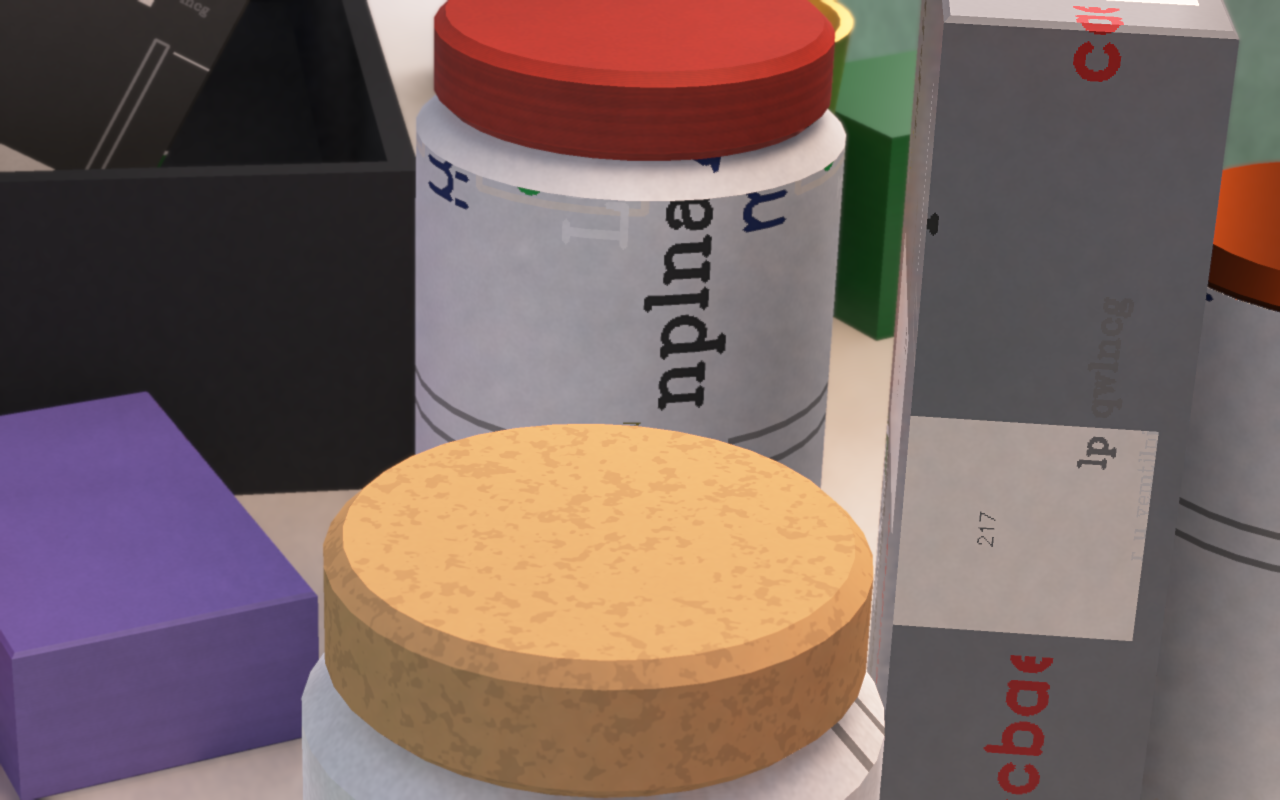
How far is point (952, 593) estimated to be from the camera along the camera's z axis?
385 millimetres

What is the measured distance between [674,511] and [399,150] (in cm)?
32.2

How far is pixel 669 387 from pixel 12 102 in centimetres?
22.4

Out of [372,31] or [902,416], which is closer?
[902,416]

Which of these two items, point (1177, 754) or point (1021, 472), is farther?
point (1177, 754)

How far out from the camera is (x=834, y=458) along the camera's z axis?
2.078 feet

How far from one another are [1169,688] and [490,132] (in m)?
0.14

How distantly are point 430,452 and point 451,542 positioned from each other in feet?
0.07

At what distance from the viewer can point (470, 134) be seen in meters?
0.45

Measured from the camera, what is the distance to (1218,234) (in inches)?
16.91

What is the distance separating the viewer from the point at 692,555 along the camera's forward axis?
27.3 centimetres

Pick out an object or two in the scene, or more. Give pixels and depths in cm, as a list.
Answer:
- jar (593,627): 25.9 cm

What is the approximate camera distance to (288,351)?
1.945 ft

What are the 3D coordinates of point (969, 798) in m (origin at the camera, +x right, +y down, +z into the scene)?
(0.048, 0.058, 0.398)

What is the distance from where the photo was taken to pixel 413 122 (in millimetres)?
841

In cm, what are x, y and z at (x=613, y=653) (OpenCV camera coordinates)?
(-0.2, 2.4, 25.5)

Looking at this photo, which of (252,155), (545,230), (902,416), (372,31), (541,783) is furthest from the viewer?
(252,155)

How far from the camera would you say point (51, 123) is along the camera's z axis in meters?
0.61
